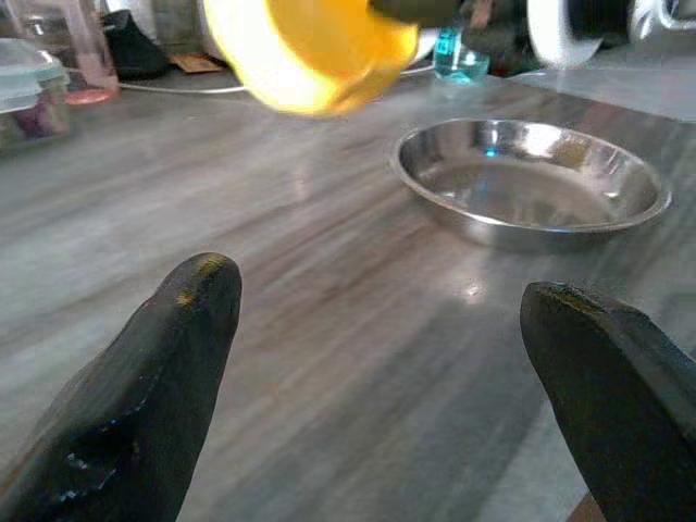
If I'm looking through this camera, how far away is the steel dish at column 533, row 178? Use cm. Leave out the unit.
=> 29.1
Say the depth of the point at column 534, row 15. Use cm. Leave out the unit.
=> 15.0
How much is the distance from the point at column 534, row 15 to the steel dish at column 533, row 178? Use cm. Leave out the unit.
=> 15.6
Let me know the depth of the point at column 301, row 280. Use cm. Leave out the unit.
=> 21.0
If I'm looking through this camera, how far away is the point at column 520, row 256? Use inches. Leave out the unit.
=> 9.0
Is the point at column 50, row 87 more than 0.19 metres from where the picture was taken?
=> yes
